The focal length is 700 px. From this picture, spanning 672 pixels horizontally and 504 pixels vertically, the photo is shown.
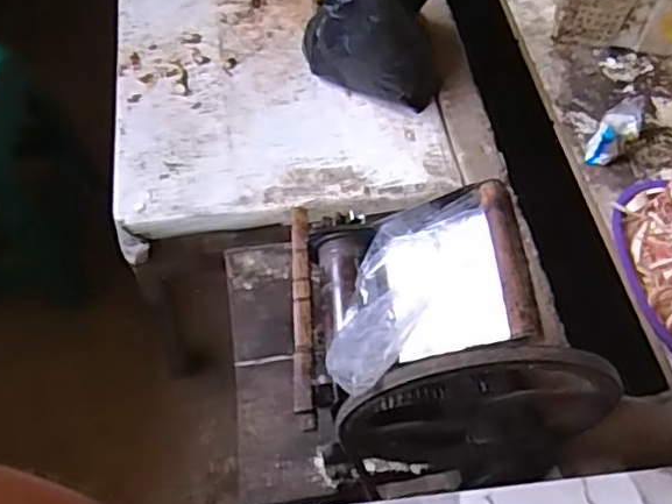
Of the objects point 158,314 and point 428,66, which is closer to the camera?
point 428,66

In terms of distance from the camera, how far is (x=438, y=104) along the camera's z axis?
1.194m

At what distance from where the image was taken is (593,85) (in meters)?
1.204

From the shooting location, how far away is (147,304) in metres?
1.529

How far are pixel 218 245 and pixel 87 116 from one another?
2.398 feet

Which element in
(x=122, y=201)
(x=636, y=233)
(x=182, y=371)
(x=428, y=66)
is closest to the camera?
(x=636, y=233)

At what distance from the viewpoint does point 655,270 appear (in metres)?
0.910

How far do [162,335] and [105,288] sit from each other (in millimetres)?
156

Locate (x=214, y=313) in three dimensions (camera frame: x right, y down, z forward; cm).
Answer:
(-26.2, 13.2, 155.7)

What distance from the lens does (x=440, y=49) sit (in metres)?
1.232

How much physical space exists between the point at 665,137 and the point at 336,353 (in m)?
0.803

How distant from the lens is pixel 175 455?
1442mm

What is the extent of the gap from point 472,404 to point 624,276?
0.421 metres

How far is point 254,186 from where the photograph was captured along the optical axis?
109.2cm

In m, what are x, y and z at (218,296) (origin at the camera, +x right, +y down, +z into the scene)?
(-0.257, 0.095, 1.566)

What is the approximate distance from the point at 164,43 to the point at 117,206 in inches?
14.32

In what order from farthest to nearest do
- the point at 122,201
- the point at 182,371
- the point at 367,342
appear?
the point at 182,371
the point at 122,201
the point at 367,342

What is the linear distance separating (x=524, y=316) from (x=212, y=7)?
0.977m

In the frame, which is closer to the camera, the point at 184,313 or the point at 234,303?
the point at 234,303

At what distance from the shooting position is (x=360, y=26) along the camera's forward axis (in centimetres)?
108.3

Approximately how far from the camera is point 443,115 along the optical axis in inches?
46.69

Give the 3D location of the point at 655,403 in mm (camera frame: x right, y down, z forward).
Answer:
(409, 193, 888)
